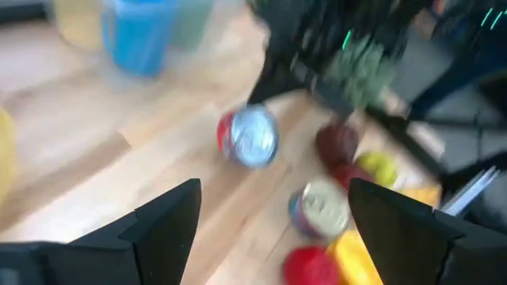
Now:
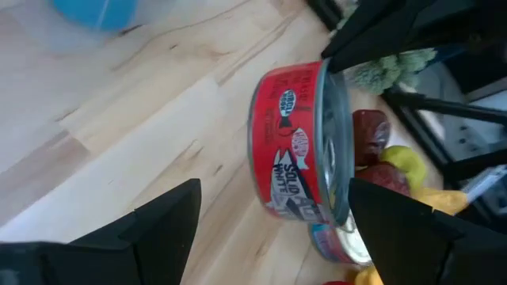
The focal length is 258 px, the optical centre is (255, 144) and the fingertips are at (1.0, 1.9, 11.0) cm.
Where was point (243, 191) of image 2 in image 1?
[233, 176]
